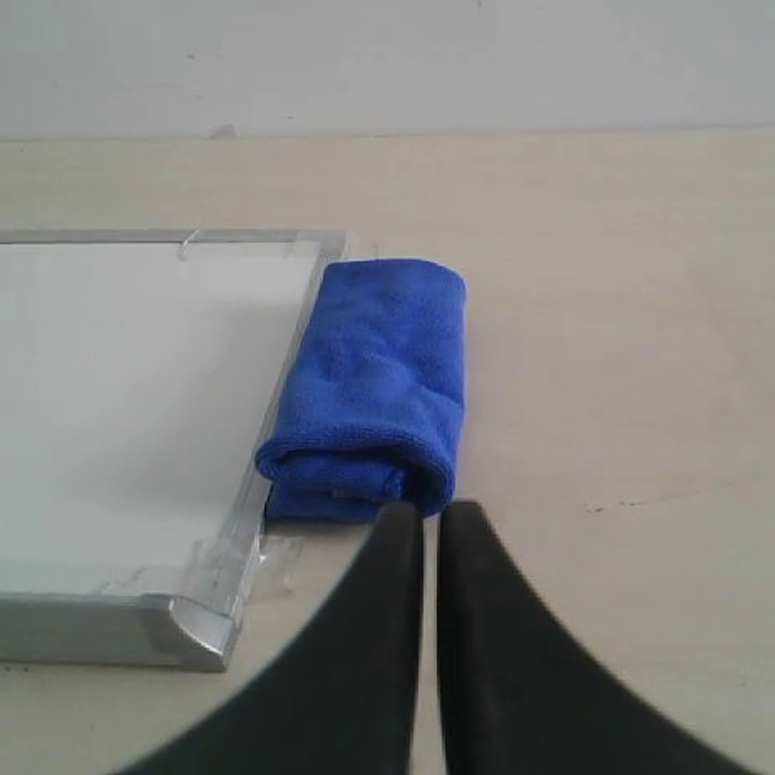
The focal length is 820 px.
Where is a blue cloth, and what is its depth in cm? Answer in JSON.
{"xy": [372, 387], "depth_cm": 36.4}
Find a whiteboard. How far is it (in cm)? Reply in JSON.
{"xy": [74, 407], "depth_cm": 41.2}
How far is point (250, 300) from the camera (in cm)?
48.3
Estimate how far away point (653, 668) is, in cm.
28.6
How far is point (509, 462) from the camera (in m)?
0.368
